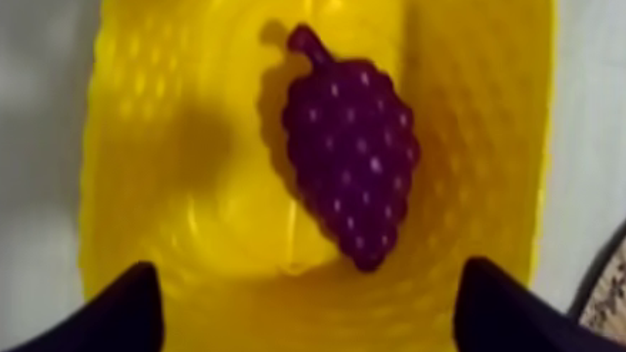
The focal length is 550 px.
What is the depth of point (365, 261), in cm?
27.4
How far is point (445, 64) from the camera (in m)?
0.302
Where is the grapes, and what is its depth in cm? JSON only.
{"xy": [350, 163], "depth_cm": 26.6}
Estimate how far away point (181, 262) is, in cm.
29.6
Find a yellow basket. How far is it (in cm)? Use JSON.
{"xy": [149, 94], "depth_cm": 26.6}
